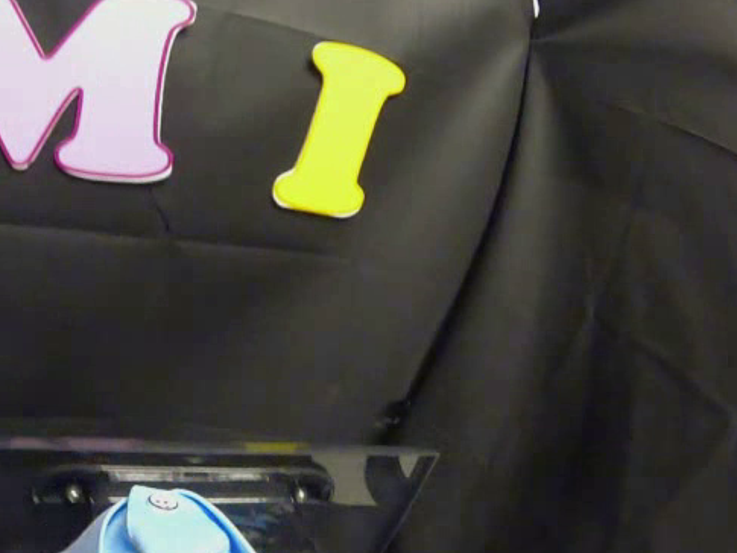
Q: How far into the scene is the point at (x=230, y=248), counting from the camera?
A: The camera is 683mm from the point at (x=230, y=248).
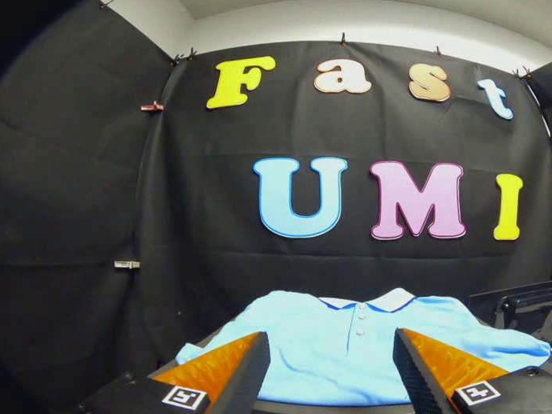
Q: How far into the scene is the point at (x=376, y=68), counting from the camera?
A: The camera is 852mm from the point at (x=376, y=68).
